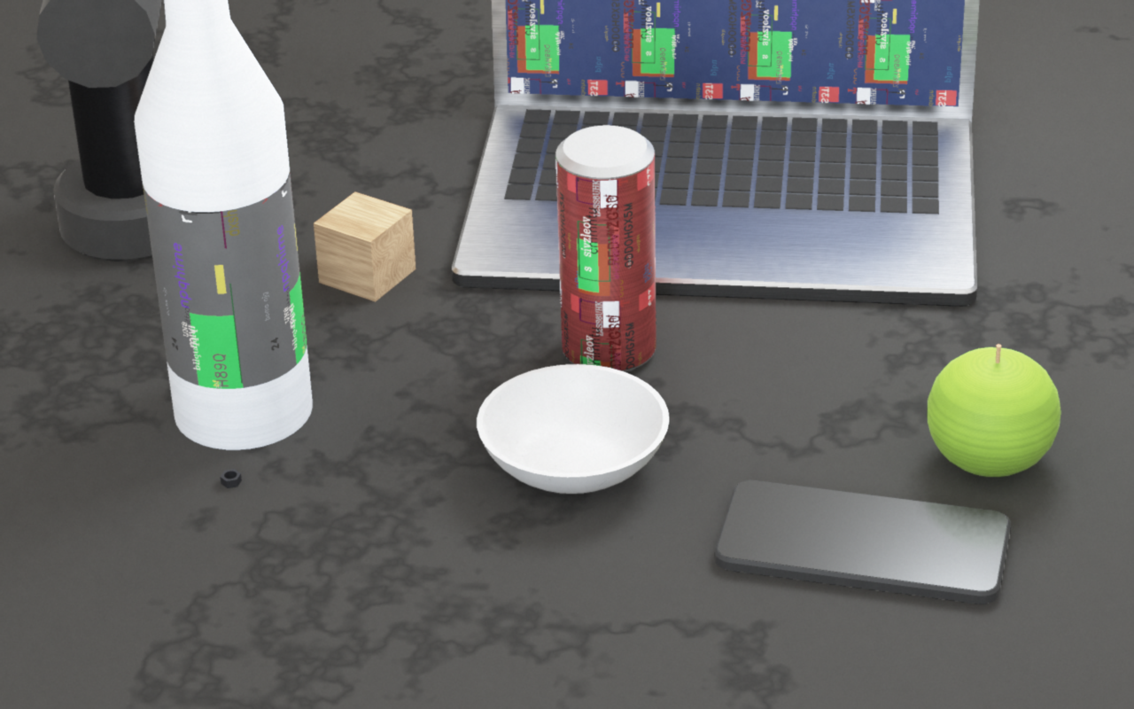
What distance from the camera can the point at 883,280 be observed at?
1522 mm

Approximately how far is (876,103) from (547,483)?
44.5 cm

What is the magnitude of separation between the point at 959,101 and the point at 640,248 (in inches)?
13.22

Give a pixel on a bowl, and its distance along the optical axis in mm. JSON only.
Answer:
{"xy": [572, 427], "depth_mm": 1424}

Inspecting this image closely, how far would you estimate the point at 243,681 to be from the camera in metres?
1.267

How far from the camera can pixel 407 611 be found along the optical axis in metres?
1.307

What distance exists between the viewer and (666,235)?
156.9cm

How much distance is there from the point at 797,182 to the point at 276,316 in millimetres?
381

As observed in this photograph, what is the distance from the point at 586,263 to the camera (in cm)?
142.8

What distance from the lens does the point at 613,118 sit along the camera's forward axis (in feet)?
5.531

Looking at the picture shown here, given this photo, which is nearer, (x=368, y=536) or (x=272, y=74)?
(x=368, y=536)

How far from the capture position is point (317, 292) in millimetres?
1550

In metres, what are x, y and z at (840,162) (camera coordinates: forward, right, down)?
(1.634, 0.169, -0.119)

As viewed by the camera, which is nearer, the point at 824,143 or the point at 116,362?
the point at 116,362

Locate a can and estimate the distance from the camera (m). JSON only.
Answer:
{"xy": [607, 247], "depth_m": 1.419}

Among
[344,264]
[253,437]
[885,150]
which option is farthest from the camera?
[885,150]

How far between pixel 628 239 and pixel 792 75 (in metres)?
0.300

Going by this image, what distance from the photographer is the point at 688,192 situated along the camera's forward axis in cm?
160.9

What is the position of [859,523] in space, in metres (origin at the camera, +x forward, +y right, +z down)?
(1.342, 0.149, 0.086)
